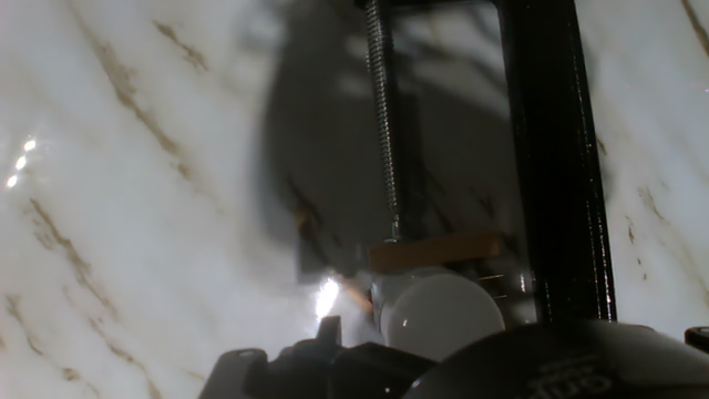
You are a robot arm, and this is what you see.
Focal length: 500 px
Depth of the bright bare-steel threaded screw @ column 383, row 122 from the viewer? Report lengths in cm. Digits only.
29.7
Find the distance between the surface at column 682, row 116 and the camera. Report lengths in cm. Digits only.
31.8
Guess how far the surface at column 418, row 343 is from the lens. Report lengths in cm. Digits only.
20.2
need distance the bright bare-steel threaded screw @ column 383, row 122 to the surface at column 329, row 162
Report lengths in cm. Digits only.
4.3
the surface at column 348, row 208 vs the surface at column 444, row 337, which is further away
surface at column 348, row 208
